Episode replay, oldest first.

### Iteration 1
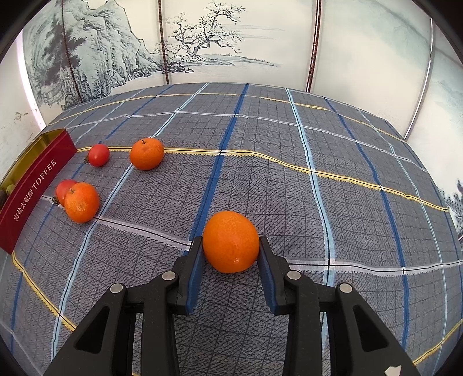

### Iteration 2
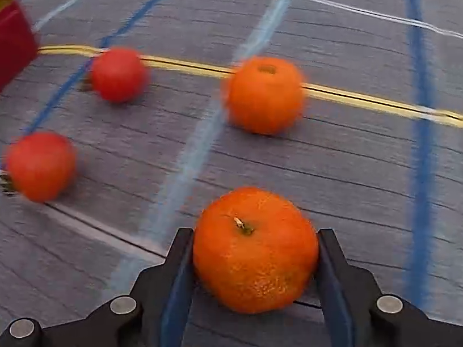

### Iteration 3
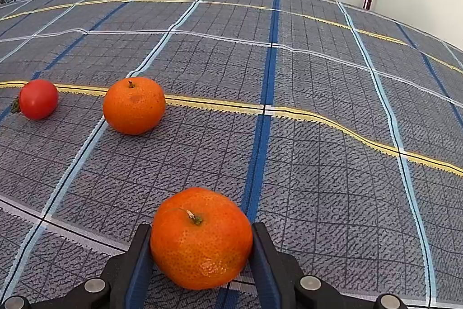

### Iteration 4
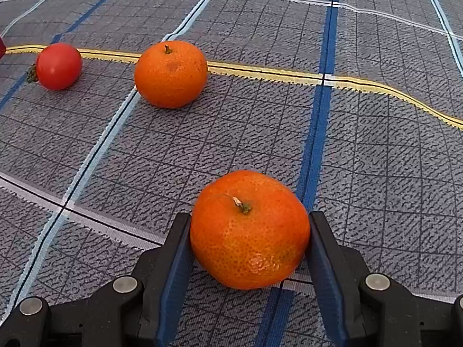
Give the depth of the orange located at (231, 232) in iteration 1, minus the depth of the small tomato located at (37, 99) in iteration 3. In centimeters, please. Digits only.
-7.2
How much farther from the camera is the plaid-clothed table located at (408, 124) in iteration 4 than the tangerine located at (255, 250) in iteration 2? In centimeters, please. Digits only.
6.6
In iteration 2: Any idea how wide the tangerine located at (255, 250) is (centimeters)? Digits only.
4.0
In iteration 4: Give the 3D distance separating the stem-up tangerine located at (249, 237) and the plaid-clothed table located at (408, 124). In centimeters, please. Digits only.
11.5
